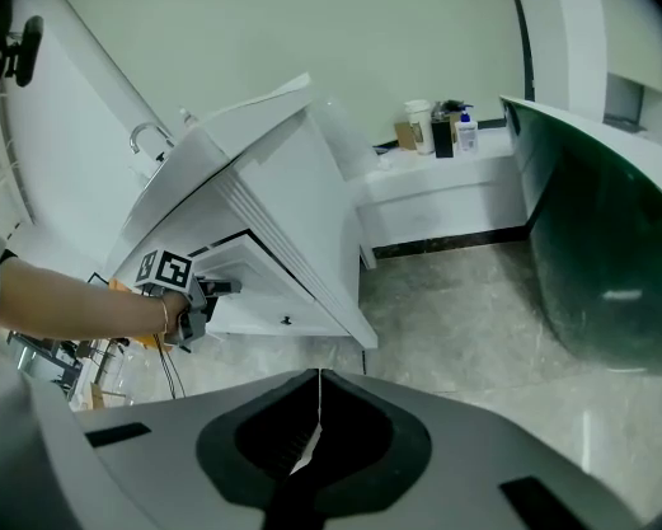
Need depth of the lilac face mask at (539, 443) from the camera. I don't see the lilac face mask anywhere in the frame.
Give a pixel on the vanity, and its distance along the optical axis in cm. (290, 190), 34.3 cm
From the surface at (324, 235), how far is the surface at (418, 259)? 59.4 cm
